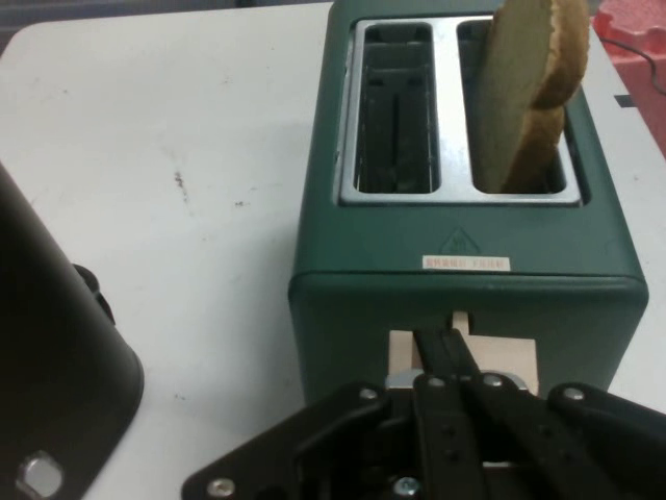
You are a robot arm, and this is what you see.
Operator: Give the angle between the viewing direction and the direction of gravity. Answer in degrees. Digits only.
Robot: 43
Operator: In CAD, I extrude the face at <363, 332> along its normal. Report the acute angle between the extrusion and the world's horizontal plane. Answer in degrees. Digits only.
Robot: 0
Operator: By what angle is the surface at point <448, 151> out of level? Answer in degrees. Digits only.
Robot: 3
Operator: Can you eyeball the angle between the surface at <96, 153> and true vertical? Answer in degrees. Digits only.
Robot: 90
